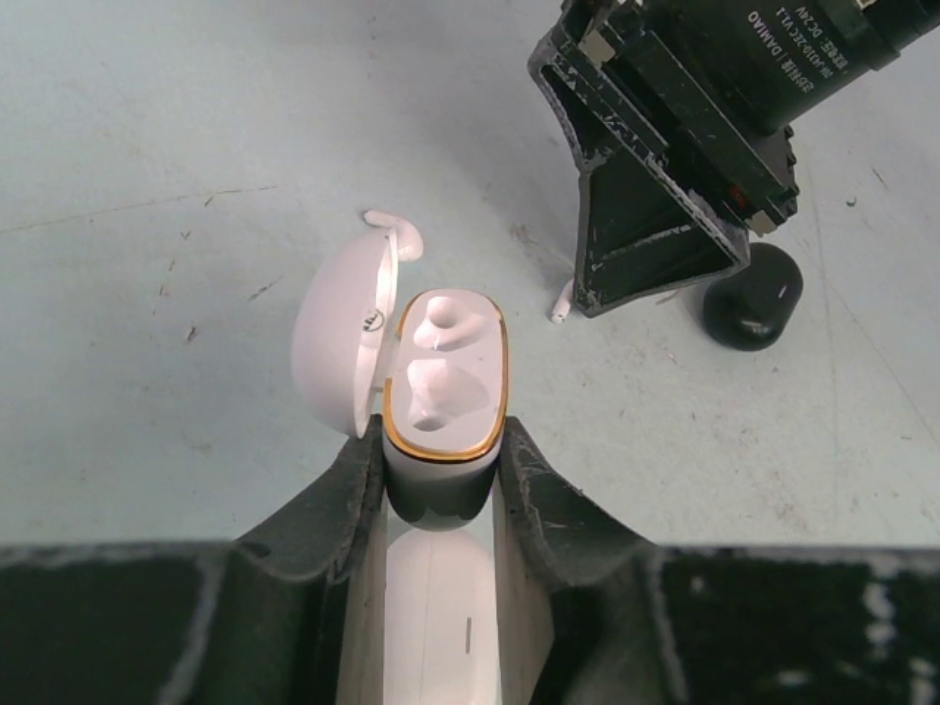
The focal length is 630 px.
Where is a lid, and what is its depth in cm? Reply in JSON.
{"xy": [348, 300], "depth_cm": 11.0}
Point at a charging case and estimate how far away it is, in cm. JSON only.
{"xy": [431, 360], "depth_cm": 12.1}
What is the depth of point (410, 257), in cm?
26.5
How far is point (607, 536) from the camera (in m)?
0.08
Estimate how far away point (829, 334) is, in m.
0.33
